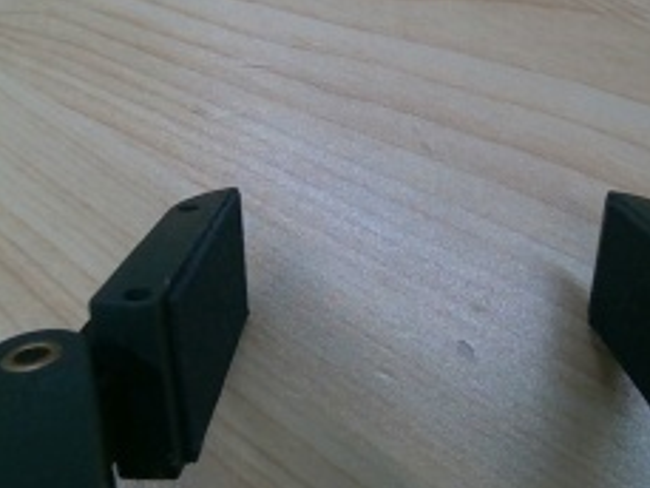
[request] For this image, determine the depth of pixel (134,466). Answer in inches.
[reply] Pixel (134,466) sits about 2.8 inches away.
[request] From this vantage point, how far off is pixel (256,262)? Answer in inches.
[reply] It's roughly 4.4 inches from the lens.
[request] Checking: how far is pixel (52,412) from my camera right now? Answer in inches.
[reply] The camera is 2.3 inches from pixel (52,412).
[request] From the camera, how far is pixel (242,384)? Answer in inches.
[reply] Its depth is about 4.1 inches.
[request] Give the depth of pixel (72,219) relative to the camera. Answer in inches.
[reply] I'd say 4.7 inches.
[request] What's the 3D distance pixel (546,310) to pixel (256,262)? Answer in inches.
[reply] I'd say 2.0 inches.
